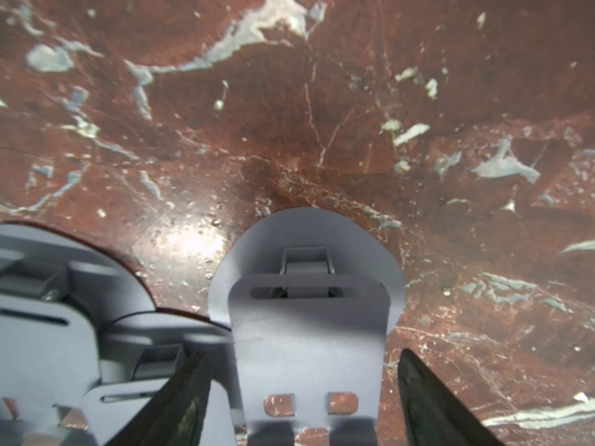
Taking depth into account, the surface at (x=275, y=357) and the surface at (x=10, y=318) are 4 inches apart.
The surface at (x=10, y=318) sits 4 inches from the camera.
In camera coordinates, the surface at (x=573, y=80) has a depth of 3 inches.
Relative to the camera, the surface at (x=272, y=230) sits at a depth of 4 inches.
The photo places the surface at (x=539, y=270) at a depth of 4 inches.
